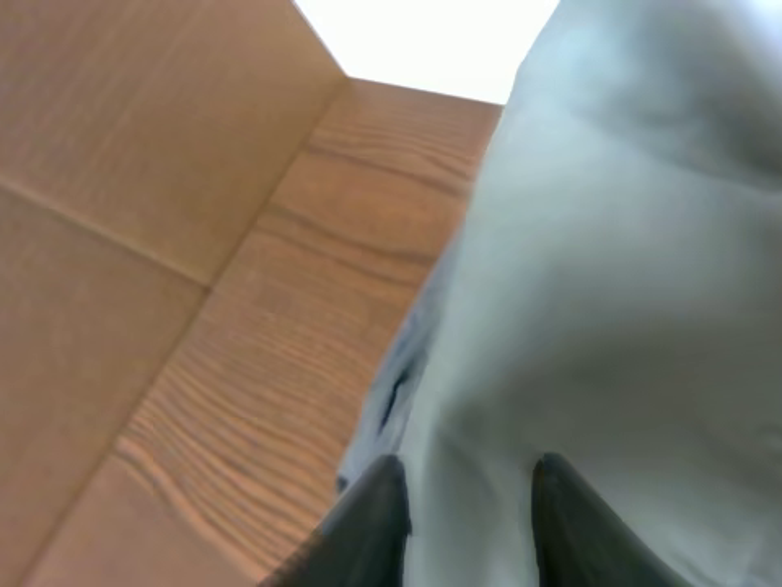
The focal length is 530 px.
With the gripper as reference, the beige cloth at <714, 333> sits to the right.
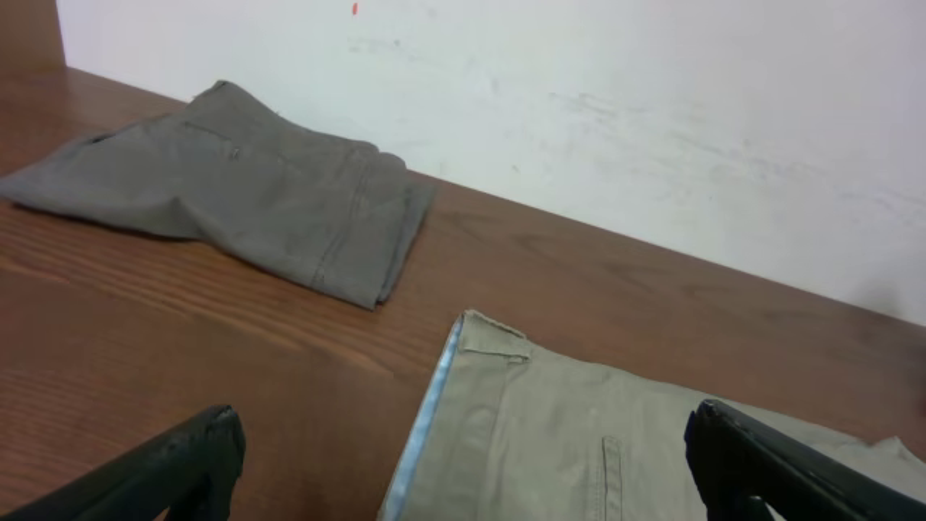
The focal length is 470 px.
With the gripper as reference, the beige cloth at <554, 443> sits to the right.
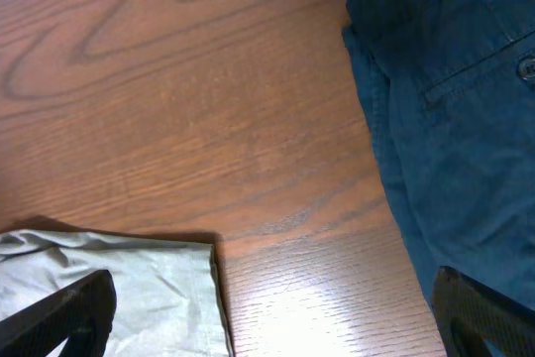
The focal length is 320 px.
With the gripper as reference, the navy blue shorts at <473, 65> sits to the right.
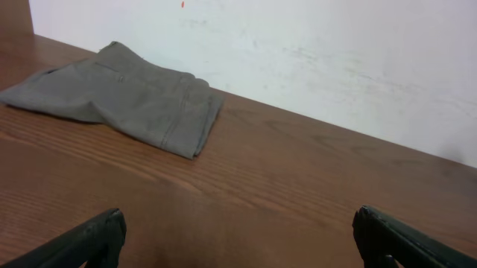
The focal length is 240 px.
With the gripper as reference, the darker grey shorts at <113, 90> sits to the left.
